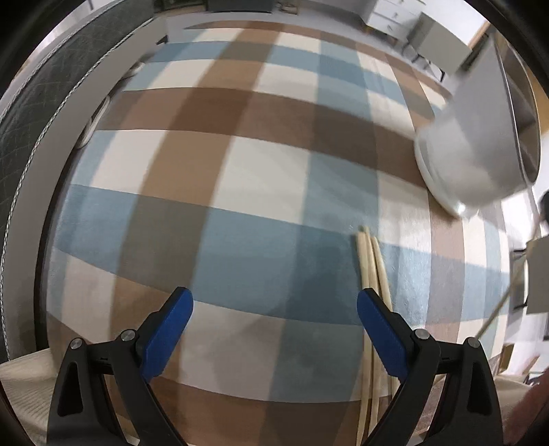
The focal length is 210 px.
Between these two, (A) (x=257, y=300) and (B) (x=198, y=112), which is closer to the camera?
(A) (x=257, y=300)

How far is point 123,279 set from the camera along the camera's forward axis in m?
0.121

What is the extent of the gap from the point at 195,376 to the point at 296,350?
0.234 feet

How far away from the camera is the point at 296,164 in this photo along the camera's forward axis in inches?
6.09

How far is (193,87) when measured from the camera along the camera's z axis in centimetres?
16.7

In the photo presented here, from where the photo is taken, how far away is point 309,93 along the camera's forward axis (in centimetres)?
17.8

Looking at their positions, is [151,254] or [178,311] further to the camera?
[151,254]

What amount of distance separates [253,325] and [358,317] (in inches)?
2.86

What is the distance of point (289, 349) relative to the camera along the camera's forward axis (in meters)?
0.123

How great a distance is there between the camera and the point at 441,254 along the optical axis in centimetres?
15.2

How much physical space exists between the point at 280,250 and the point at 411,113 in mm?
246

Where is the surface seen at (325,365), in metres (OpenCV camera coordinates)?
(0.035, 0.090, 0.122)

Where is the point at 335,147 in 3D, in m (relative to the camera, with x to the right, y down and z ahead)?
(0.052, -0.073, 0.163)

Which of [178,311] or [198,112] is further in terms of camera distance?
[198,112]

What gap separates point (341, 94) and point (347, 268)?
182 millimetres

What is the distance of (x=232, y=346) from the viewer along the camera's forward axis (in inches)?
4.74

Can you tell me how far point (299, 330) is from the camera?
12.7 centimetres
